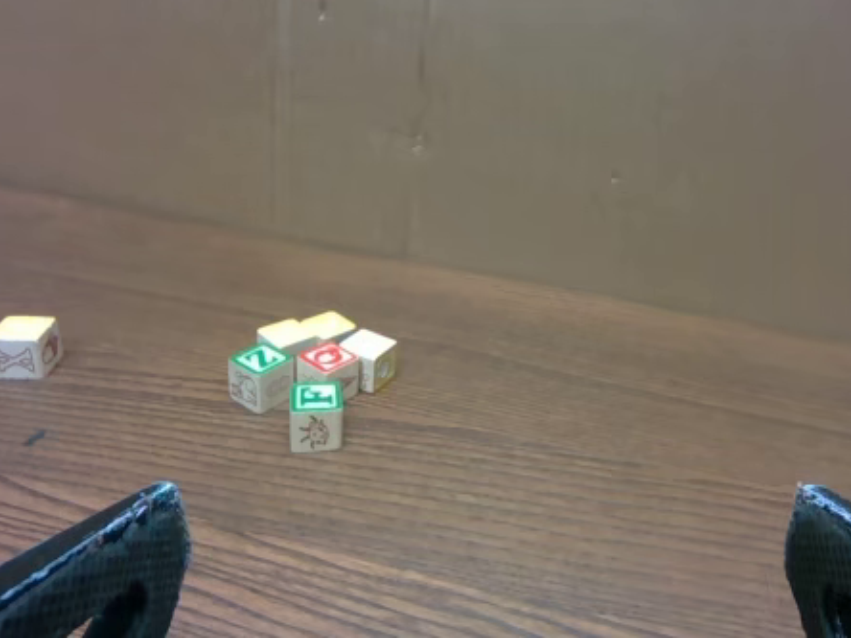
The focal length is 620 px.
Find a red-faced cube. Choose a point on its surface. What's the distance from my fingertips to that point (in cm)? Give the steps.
Where the fingertips would meet: at (482, 518), depth ≈ 9.5 cm
Red-faced cube: at (328, 363), depth ≈ 40.8 cm
Forward = object depth − fingertip depth = 40.8 − 9.5 = 31.3 cm
Right of the fingertips ≈ -10.1 cm
Down from the fingertips ≈ 1.3 cm
Total distance = √(forward² + right² + down²) = √(31.3² + (-10.1)² + 1.3²) = 32.9 cm
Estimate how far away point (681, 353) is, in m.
0.542
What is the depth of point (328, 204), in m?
0.651
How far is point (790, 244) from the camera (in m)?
0.582
